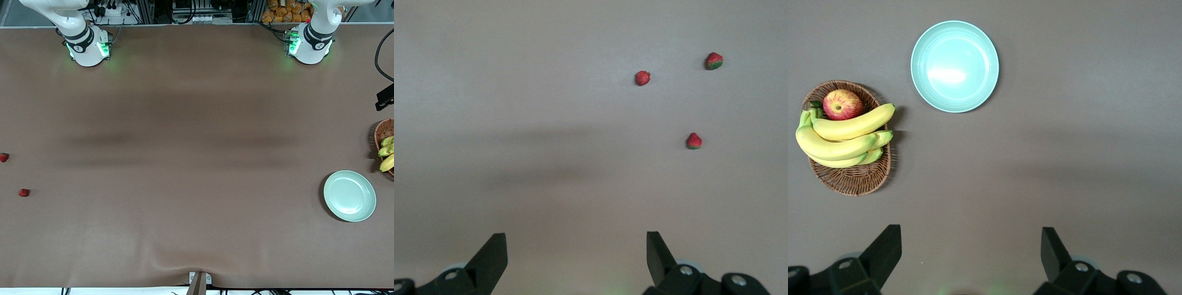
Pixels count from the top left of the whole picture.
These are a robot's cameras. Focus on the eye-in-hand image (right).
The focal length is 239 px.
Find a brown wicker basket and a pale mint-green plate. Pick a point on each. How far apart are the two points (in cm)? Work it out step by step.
Brown wicker basket: pixel (849, 178), depth ≈ 60.2 cm
Pale mint-green plate: pixel (954, 66), depth ≈ 54.9 cm
Difference across the image ≈ 38.2 cm
Depth difference = 60.2 − 54.9 = 5.3 cm
Distance = √(difference across the image² + depth difference²) = √(38.2² + 5.3²) = 38.6 cm
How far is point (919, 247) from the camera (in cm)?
65.6
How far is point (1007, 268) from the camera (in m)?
0.67
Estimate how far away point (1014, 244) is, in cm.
64.9
